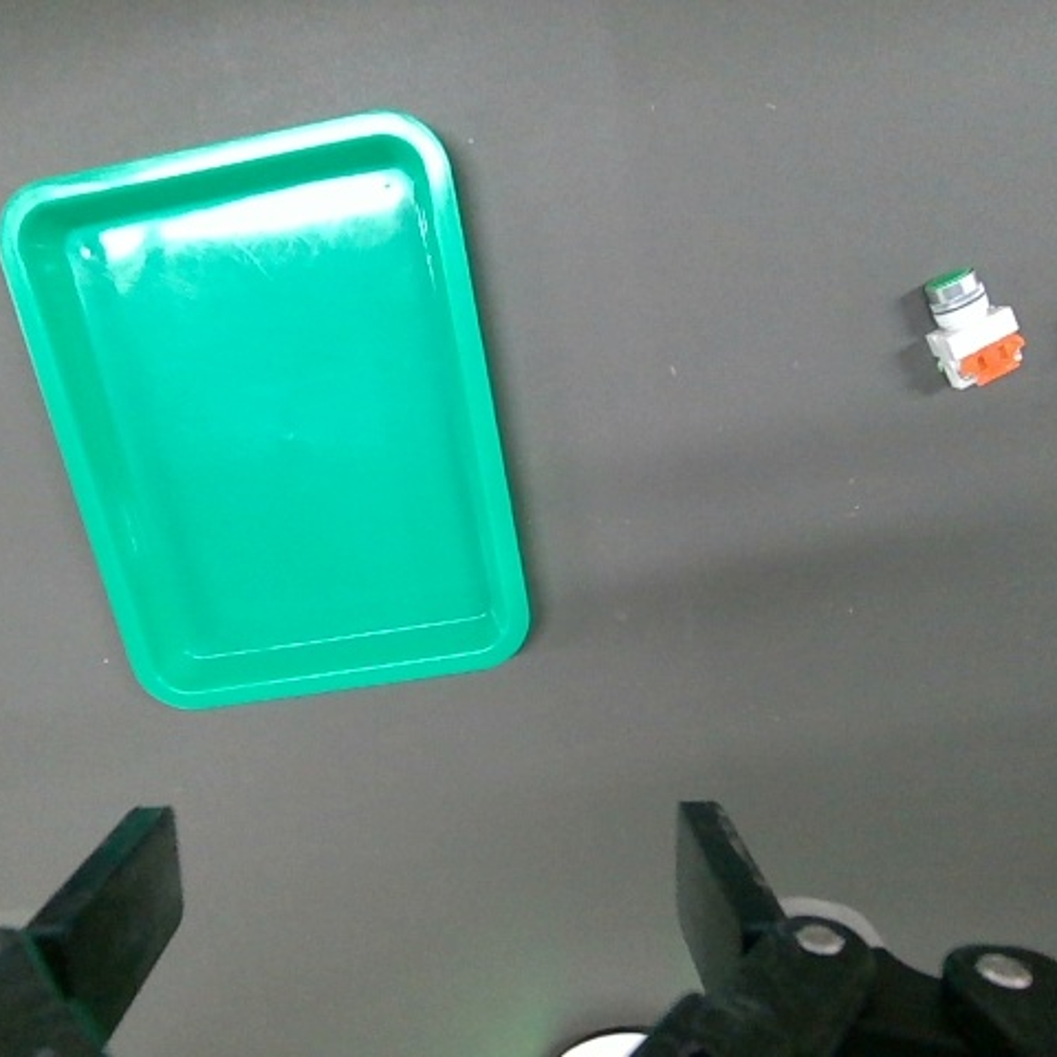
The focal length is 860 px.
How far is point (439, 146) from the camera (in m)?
0.46
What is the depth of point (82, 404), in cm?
52.2
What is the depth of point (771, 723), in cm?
58.0
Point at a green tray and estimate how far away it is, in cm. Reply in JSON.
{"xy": [249, 318], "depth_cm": 51.8}
